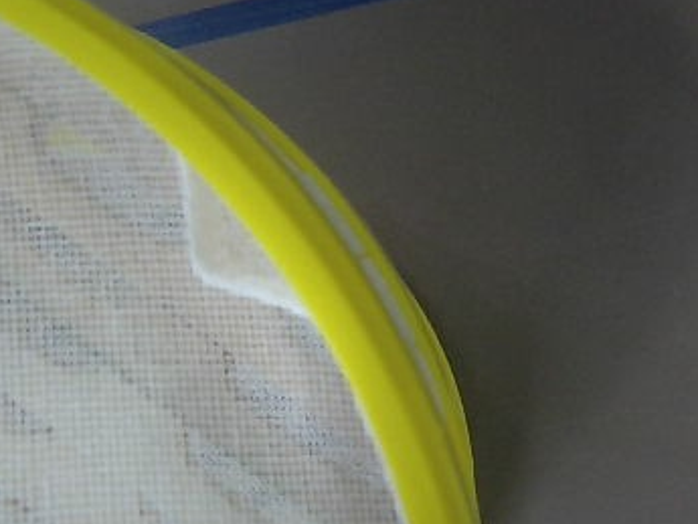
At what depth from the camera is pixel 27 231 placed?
0.16 m

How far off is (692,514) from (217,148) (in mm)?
232

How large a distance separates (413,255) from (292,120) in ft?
0.18

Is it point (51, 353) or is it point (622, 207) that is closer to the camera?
point (51, 353)

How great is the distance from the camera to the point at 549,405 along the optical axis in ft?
0.94

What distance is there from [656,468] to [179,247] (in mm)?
189

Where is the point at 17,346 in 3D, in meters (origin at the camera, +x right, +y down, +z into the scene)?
(-0.056, 0.015, 0.162)

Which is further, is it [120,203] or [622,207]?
[622,207]

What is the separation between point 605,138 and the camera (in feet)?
0.92

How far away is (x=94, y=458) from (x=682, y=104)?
0.658ft

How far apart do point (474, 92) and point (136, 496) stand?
17.1 centimetres

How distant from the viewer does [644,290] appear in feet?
0.92

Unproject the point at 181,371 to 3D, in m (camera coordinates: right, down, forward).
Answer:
(-0.028, 0.018, 0.158)

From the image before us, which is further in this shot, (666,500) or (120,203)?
(666,500)

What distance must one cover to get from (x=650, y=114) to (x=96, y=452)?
0.19 meters

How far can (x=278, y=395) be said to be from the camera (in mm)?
155

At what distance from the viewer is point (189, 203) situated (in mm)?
147

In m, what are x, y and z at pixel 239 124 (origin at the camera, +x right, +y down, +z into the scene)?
(-0.012, -0.016, 0.107)

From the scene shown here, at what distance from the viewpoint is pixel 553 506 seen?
28.7 cm

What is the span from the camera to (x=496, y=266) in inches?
11.23

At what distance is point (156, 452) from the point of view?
0.525 ft
